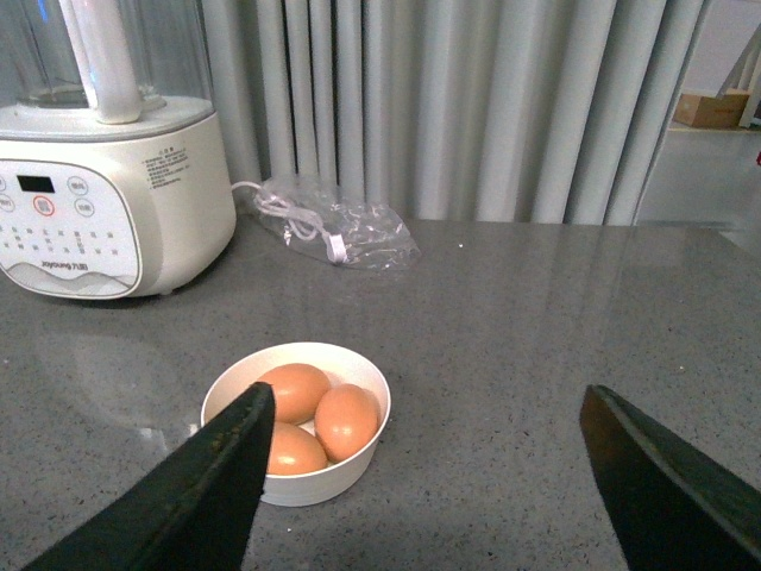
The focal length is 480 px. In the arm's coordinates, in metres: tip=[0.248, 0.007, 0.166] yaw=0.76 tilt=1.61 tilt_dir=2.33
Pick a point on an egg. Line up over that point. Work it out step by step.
Egg: at (300, 383)
Spot straight below the gripper: below the picture
Error right in the picture: about -0.066 m
Error up in the picture: about 0.180 m
Picture right, in the arm's axes = (cos(yaw), sin(yaw)) = (cos(0.76), sin(0.76)) = (0.725, 0.689)
Picture up, in the arm's axes = (-sin(yaw), cos(yaw)) = (-0.689, 0.725)
Move = error right * picture right + error up * picture up = -0.066 * (0.725, 0.689) + 0.180 * (-0.689, 0.725) = (-0.172, 0.085) m
New position = tip + move = (0.248, 0.007) + (-0.172, 0.085) = (0.076, 0.092) m
Length of the move = sqrt((-0.172)^2 + 0.085^2) = 0.192 m
Already lined up (within 0.02 m)? 0.192 >= 0.02, so no
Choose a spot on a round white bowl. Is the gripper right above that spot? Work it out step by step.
Round white bowl: at (345, 365)
Spot straight below the gripper: below the picture
Error right in the picture: about -0.037 m
Error up in the picture: about 0.205 m
Picture right, in the arm's axes = (cos(yaw), sin(yaw)) = (cos(0.76), sin(0.76)) = (0.725, 0.689)
Picture up, in the arm's axes = (-sin(yaw), cos(yaw)) = (-0.689, 0.725)
Move = error right * picture right + error up * picture up = -0.037 * (0.725, 0.689) + 0.205 * (-0.689, 0.725) = (-0.168, 0.123) m
New position = tip + move = (0.248, 0.007) + (-0.168, 0.123) = (0.080, 0.130) m
Length of the move = sqrt((-0.168)^2 + 0.123^2) = 0.208 m
Lined up (within 0.02 m)? 0.208 >= 0.02, so no
